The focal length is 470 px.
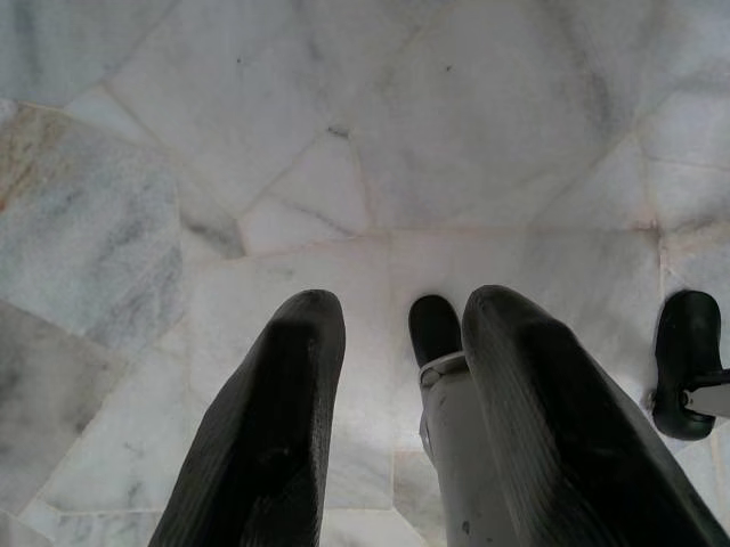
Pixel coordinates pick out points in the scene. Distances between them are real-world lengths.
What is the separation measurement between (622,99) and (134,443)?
888mm

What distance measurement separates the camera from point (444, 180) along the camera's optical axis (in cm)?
66.4

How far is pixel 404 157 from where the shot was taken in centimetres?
66.9

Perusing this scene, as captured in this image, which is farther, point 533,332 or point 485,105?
point 485,105

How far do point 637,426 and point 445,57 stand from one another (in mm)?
690

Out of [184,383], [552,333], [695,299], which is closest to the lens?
[552,333]

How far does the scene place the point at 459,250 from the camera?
662mm

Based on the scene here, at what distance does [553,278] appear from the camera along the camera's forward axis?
0.65 m

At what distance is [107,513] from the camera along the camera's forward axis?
73.6cm

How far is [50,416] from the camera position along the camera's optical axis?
2.450 ft

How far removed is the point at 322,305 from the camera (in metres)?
0.09

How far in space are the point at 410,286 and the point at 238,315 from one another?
26.1 cm

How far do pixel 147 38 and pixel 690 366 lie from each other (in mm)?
913

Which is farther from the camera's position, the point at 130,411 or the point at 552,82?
the point at 130,411

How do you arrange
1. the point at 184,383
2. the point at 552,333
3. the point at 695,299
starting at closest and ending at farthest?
1. the point at 552,333
2. the point at 695,299
3. the point at 184,383

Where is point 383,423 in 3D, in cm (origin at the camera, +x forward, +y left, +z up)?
(67.7, -2.3, -21.8)

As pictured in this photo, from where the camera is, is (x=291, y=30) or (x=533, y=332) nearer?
(x=533, y=332)

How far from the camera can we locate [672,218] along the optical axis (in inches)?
24.93

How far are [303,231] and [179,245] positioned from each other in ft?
0.65

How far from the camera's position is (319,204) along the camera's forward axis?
0.68 m

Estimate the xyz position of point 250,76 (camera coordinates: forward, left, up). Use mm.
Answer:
(696, 176, 296)

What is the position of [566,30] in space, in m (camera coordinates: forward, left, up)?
(0.651, -0.280, 0.344)

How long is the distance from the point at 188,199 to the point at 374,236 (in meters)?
0.29
